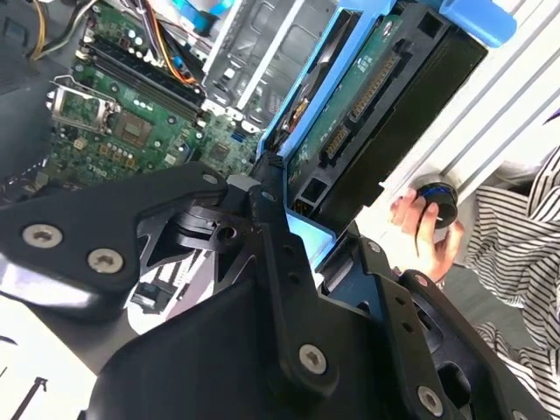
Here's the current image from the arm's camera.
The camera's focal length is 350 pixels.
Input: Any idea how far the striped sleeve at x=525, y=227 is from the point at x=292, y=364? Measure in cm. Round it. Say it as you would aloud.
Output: Eighty-one centimetres.
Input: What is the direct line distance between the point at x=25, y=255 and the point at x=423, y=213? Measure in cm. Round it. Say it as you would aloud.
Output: Forty-seven centimetres.
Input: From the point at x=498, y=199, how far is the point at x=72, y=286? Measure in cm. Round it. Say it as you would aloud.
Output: Eighty-three centimetres.
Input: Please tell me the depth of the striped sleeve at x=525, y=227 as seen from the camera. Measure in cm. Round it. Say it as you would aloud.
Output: Seventy centimetres.
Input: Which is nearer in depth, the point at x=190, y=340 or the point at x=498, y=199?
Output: The point at x=190, y=340.
